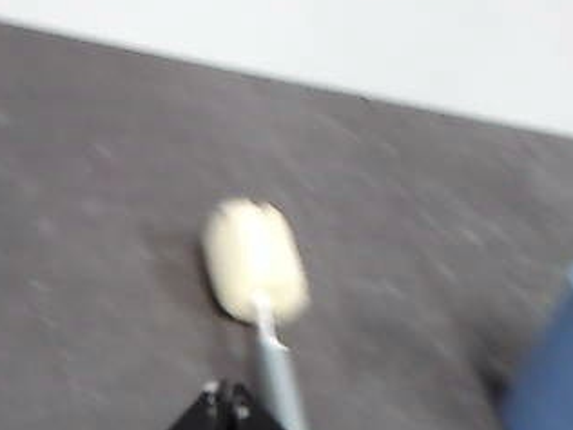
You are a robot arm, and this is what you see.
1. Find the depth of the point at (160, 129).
~678 mm
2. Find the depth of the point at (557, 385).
~478 mm
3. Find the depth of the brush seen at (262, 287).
~482 mm
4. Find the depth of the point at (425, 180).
~792 mm
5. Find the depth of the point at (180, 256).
~538 mm
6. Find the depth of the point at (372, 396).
~494 mm
